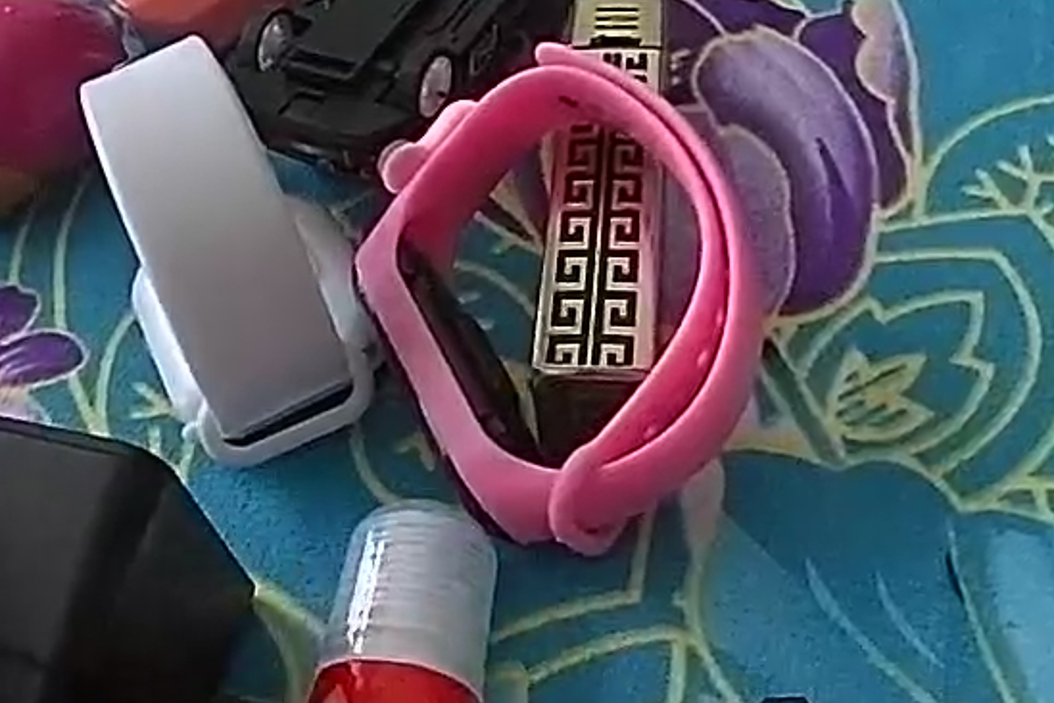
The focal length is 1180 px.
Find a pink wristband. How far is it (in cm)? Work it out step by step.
Pixel: (438, 175)
Opposite edges: (416, 400), (732, 192)
Span in the image = sqrt((732 - 416)^2 + (400 - 192)^2) = 378 px
Actual span ≈ 4.6 cm
Depth = focal length * actual span / span in the image = 1180 * 4.6 / 378 = 14.4 cm
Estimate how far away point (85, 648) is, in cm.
11.1
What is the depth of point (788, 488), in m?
0.15
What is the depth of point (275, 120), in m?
0.17
